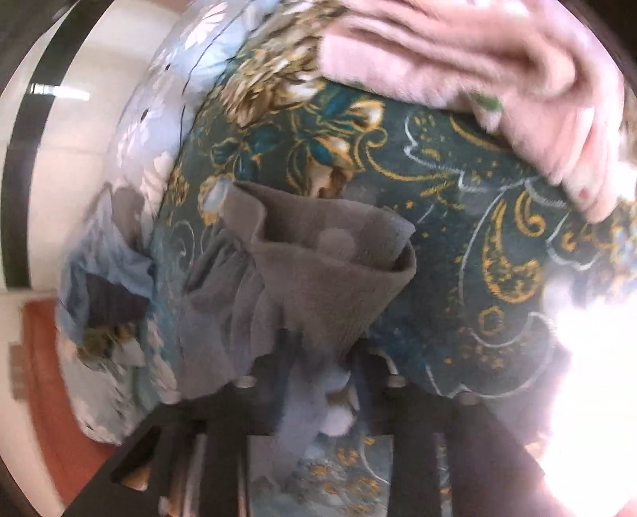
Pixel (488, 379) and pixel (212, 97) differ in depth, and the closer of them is pixel (488, 379).
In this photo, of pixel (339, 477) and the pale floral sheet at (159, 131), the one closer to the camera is pixel (339, 477).
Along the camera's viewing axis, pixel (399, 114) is 151 millimetres out.
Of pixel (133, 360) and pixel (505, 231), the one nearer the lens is pixel (505, 231).
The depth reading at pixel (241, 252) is 208 millimetres.
